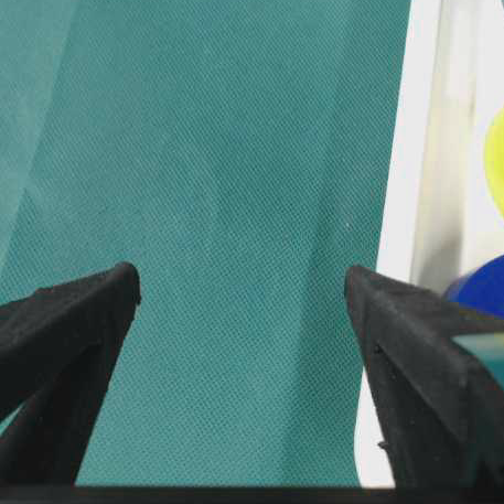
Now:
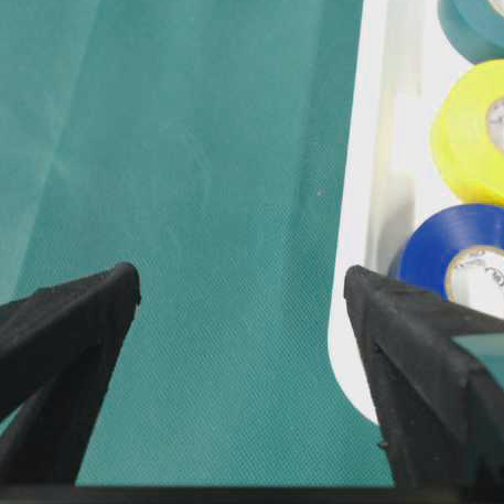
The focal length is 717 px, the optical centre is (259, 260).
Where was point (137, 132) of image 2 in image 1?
[129, 146]
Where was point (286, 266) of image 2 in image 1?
[305, 317]
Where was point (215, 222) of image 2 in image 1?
[221, 261]
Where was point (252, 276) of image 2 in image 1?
[264, 329]
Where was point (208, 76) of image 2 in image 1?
[217, 72]
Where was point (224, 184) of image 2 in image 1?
[233, 213]
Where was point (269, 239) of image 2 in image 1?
[286, 283]
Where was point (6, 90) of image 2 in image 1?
out of view
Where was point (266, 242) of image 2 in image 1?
[282, 286]
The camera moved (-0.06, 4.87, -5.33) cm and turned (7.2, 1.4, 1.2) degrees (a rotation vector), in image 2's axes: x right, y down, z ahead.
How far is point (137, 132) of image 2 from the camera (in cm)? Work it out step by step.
Same point in image 1: (129, 146)
Lens distortion: small
Corrected for the turn = (129, 146) rotated by (-7.2, -1.4, -1.2) degrees = (111, 240)
Shift in y = 240 - 132 = 108 px
Pixels from centre = 240 - 260 = -20 px
Depth = (focal length * move down - pixels from centre * move ahead) / shift = (717 * 4.87 - (-20) * (-5.33)) / 108 = (3491.79 - 106.6) / 108 = 3385.19 / 108 = 31.3 cm
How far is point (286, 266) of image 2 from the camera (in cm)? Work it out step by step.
Same point in image 1: (305, 317)
Lens distortion: small
Corrected for the turn = (305, 317) rotated by (-7.2, -1.4, -1.2) degrees = (290, 408)
Shift in y = 408 - 266 = 142 px
Pixels from centre = 408 - 260 = 148 px
Depth = (focal length * move down - pixels from centre * move ahead) / shift = (717 * 4.87 - 148 * (-5.33)) / 142 = (3491.79 - (-788.84)) / 142 = 4280.63 / 142 = 30.1 cm
